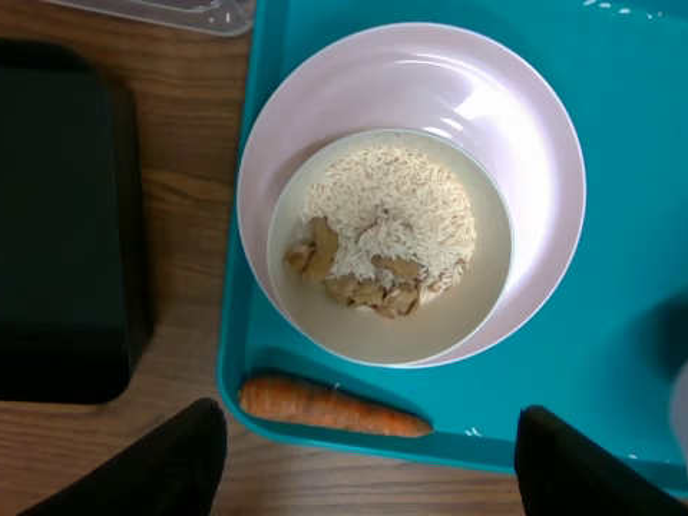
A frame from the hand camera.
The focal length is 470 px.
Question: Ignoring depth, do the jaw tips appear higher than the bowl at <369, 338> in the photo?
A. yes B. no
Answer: B.

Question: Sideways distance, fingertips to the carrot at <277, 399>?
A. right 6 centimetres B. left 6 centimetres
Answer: B.

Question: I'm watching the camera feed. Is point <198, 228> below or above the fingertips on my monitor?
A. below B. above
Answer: B.

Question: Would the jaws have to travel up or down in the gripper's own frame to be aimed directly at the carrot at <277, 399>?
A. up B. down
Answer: B.

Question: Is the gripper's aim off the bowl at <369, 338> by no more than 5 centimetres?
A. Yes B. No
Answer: B.

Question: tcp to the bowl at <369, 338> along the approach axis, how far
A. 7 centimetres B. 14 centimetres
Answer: B.

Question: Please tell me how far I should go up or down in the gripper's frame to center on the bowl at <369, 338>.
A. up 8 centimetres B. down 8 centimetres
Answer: B.

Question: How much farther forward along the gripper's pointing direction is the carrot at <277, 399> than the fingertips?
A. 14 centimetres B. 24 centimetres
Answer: A.

